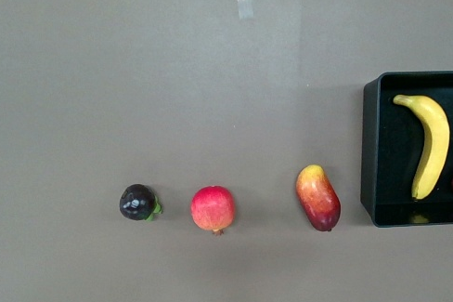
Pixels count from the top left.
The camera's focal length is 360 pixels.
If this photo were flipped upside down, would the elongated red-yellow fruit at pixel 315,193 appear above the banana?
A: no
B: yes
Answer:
B: yes
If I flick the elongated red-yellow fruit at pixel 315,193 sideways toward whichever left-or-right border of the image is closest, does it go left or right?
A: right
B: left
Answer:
A: right
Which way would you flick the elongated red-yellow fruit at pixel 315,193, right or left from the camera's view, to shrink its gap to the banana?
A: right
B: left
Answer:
A: right
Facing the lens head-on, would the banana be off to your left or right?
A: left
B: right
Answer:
A: left
